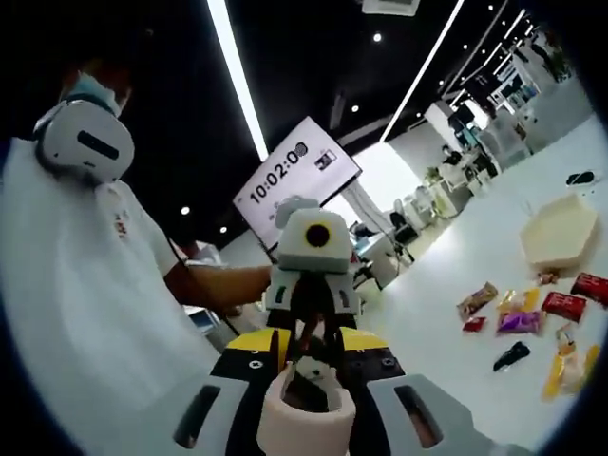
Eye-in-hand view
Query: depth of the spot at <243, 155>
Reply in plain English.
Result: It's roughly 2.93 meters from the lens.
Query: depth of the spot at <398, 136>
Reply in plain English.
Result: It's roughly 4.91 meters from the lens.
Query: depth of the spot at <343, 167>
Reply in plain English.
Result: It's roughly 0.79 meters from the lens.
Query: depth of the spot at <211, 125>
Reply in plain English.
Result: It's roughly 2.05 meters from the lens.
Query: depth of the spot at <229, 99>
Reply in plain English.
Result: It's roughly 1.84 meters from the lens.
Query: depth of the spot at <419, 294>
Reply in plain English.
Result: It's roughly 0.48 meters from the lens.
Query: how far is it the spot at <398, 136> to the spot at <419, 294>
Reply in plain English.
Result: ~5.87 meters
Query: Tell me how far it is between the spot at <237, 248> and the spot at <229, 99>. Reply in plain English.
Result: Roughly 3.10 meters in a straight line.
